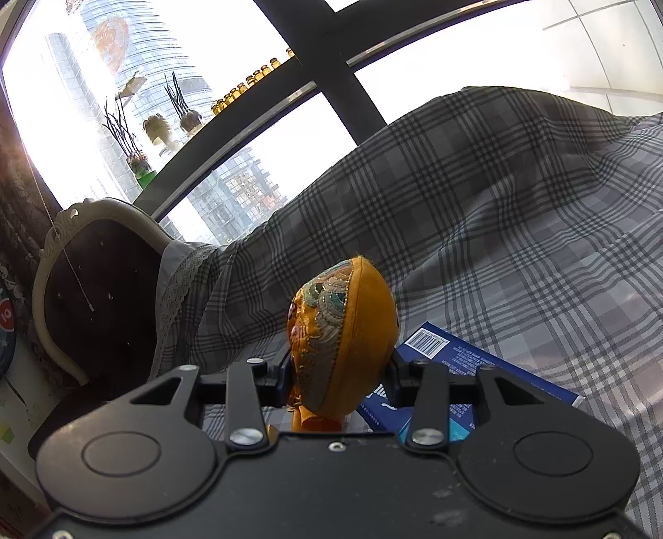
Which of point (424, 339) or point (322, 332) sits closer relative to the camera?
point (322, 332)

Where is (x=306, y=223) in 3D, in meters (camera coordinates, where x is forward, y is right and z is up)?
(0.518, -0.057, 0.082)

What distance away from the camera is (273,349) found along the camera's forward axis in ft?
1.743

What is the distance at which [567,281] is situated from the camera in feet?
0.846

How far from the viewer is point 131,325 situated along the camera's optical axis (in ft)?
2.072

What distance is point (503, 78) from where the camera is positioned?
521mm

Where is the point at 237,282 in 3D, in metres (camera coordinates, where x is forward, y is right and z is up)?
(0.602, -0.205, -0.021)

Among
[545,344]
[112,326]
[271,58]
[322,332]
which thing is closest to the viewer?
[322,332]

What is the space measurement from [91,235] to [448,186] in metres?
0.824

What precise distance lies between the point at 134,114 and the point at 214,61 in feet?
0.908

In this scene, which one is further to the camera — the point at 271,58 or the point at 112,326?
the point at 112,326

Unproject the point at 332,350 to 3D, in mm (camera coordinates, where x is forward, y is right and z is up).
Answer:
(98, -2, -25)

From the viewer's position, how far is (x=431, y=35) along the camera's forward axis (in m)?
0.519

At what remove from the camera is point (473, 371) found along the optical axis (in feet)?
0.617

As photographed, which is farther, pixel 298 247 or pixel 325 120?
pixel 325 120

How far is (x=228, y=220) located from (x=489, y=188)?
2.091ft

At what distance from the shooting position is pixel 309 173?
27.39 inches

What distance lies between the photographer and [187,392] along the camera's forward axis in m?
0.072

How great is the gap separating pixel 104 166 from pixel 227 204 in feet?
1.426

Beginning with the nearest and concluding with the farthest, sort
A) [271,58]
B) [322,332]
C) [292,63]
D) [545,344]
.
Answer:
1. [322,332]
2. [545,344]
3. [292,63]
4. [271,58]

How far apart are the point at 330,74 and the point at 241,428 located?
1.913 ft

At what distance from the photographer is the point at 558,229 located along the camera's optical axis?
13.25 inches

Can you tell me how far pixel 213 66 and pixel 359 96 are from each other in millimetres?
390
